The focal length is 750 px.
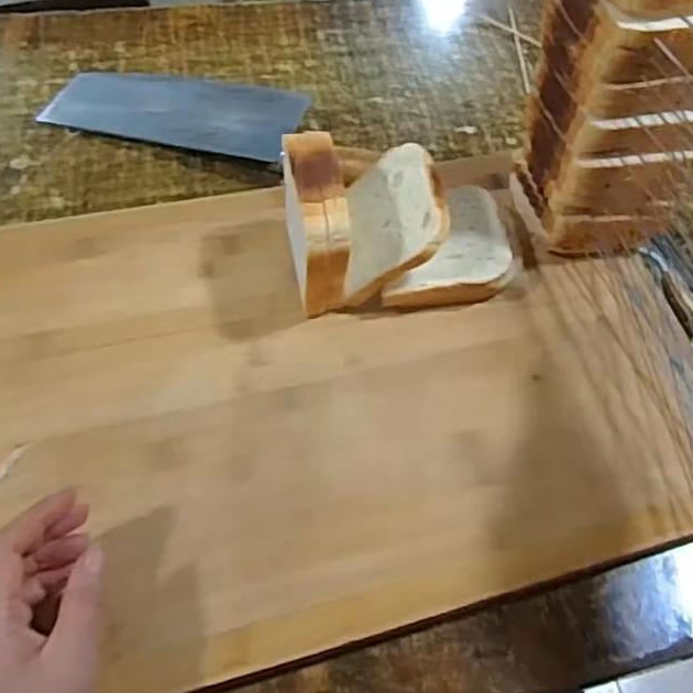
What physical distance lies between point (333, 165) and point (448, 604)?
280 millimetres

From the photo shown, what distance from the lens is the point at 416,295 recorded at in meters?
0.54

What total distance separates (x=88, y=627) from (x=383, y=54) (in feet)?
1.84

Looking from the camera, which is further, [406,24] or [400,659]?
[406,24]

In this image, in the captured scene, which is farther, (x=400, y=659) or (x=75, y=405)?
(x=75, y=405)

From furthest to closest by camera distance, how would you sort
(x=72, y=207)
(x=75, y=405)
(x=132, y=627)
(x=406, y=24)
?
(x=406, y=24), (x=72, y=207), (x=75, y=405), (x=132, y=627)

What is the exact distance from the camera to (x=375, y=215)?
53.9 centimetres

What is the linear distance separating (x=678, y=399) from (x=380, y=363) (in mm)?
213

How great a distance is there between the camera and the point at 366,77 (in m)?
0.71

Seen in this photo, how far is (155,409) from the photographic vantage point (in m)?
0.51

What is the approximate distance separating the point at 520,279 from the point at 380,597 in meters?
0.25

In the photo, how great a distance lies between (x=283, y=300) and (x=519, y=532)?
23.1cm

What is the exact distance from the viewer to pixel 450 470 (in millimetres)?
489

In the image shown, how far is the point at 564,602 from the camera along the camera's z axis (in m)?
0.47

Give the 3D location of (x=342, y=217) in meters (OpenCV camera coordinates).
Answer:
(0.000, -0.086, 0.478)

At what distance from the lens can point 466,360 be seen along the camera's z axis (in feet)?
1.73

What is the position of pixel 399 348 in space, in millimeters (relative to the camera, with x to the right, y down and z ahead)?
(41, -2, 536)

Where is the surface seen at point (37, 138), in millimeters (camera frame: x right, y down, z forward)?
(-264, -186, 669)

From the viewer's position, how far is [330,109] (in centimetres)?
68.9

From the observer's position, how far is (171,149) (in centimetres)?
66.3

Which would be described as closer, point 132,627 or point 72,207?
point 132,627

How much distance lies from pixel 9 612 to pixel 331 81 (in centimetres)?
51.1

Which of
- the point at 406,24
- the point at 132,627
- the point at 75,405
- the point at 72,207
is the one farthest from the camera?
the point at 406,24
